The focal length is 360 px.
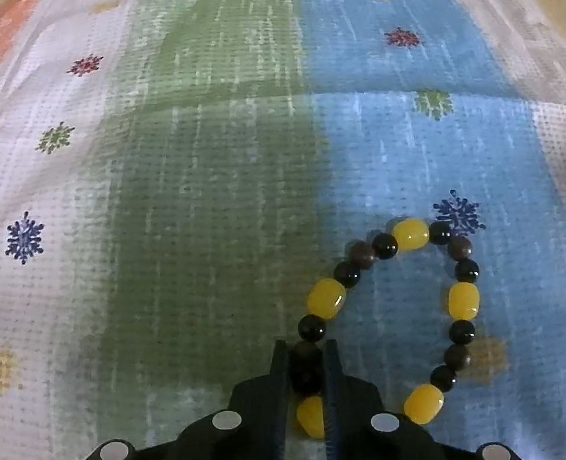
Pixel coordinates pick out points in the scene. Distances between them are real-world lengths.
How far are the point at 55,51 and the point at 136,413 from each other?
0.739 ft

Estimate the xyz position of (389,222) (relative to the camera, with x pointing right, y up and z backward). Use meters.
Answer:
(0.041, 0.003, -0.136)

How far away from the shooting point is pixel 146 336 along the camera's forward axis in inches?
4.66

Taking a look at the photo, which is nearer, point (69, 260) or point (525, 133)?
point (69, 260)

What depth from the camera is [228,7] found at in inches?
7.62

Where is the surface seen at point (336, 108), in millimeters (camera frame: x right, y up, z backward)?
(24, 56, -158)

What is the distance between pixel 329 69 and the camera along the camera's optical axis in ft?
0.555

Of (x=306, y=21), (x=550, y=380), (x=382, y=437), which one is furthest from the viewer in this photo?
(x=306, y=21)

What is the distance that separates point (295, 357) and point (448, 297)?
0.202 feet

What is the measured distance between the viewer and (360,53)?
0.175 meters

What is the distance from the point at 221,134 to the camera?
154 millimetres

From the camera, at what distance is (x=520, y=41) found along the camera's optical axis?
0.186m

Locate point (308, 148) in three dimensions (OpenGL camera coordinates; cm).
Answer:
(1.1, 3.4, -15.0)

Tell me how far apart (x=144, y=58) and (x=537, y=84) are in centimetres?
22.9

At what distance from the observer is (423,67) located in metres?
0.171

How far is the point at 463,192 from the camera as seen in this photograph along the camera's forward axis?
5.54 inches

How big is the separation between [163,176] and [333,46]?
0.371ft

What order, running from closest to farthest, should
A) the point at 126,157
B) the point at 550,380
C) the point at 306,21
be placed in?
the point at 550,380
the point at 126,157
the point at 306,21

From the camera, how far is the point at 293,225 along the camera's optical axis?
13.7 centimetres

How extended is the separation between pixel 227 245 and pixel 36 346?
8.8 cm

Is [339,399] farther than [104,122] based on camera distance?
No

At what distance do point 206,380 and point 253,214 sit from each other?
6.4 centimetres

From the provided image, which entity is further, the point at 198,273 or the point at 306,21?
the point at 306,21
